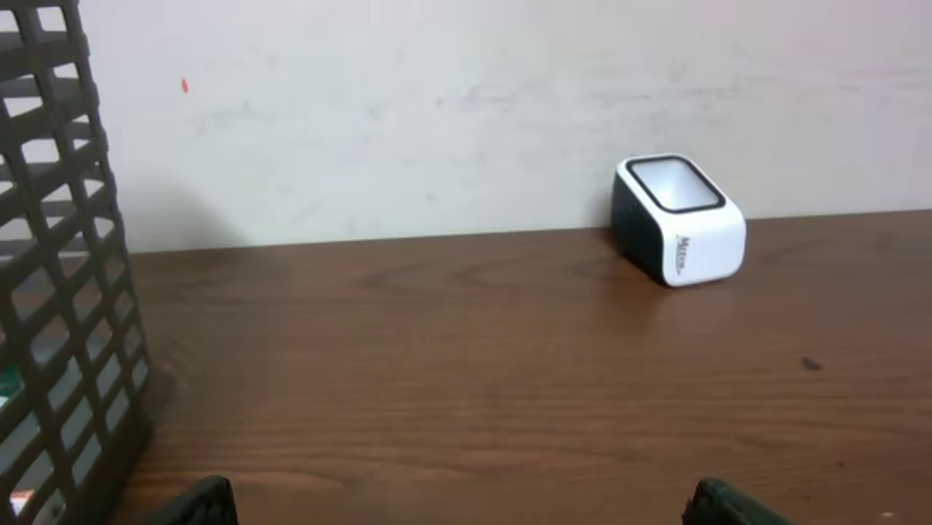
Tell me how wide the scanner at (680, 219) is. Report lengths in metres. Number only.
0.13
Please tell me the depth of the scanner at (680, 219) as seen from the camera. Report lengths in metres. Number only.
0.48
